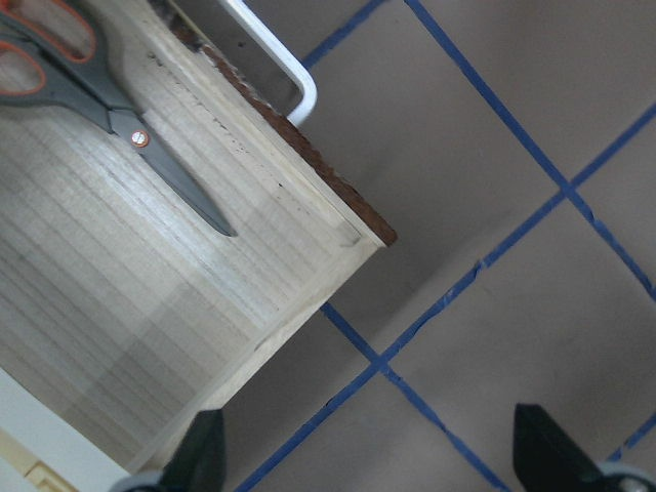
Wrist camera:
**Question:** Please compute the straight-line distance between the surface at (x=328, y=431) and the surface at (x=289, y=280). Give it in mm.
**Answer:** Looks like 201 mm.

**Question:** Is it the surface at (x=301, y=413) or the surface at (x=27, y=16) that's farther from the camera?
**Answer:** Looks like the surface at (x=301, y=413).

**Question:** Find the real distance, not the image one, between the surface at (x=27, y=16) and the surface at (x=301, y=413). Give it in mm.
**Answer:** Roughly 368 mm.

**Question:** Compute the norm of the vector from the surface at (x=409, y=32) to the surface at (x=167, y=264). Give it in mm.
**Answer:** About 289 mm apart.

